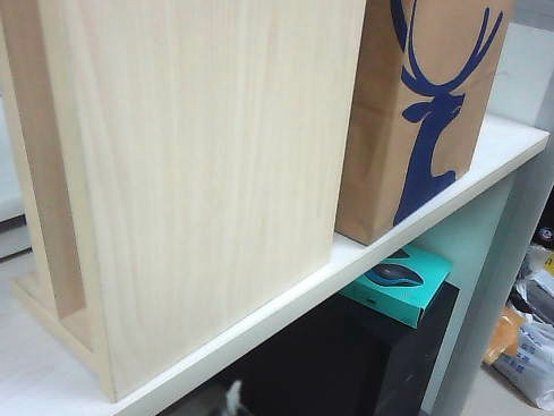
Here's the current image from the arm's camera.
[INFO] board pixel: (193, 151)
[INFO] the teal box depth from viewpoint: 823 millimetres
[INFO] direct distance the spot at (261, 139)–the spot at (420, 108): 180 millimetres
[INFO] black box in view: 1
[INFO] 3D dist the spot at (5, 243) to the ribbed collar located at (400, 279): Not in this picture
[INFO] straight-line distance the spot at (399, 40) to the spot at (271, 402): 888 millimetres
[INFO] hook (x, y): Not visible
